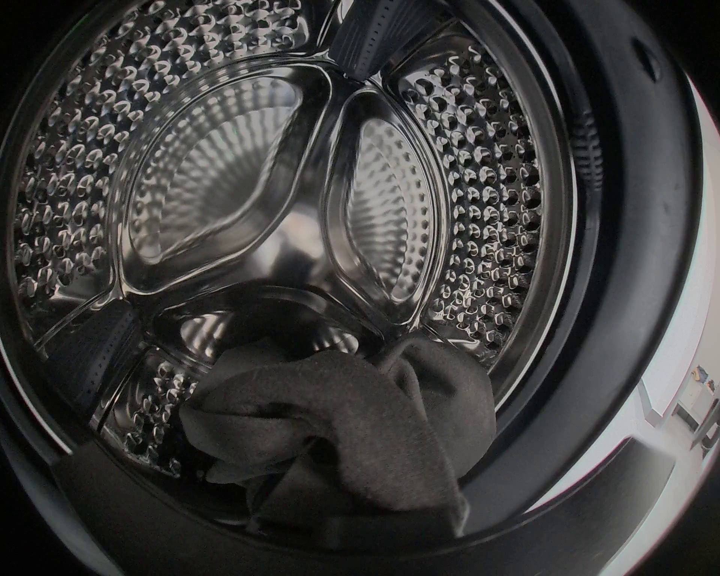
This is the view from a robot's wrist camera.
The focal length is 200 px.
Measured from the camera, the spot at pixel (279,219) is 0.187m away.
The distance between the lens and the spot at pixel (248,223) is 0.185m.
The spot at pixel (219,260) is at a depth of 0.190m.
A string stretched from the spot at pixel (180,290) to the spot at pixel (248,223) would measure 0.130m.
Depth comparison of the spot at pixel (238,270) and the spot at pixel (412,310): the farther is the spot at pixel (412,310).
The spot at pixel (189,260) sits 0.184m from the camera.
